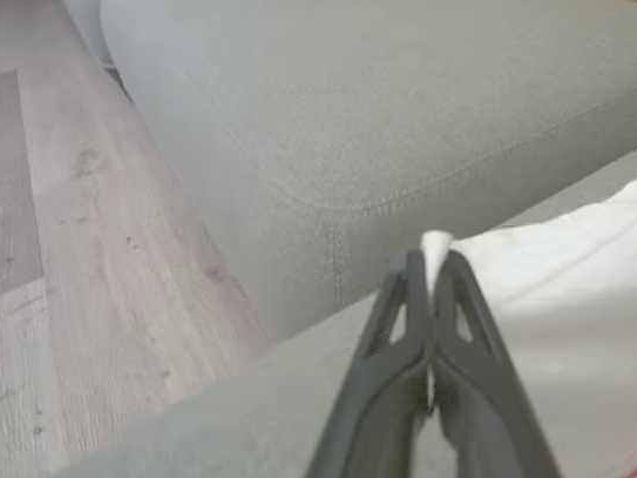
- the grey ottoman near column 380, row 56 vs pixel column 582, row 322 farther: grey ottoman near column 380, row 56
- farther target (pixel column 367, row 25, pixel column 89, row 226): pixel column 89, row 226
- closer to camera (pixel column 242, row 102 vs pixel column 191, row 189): pixel column 242, row 102
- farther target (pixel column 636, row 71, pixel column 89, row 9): pixel column 89, row 9
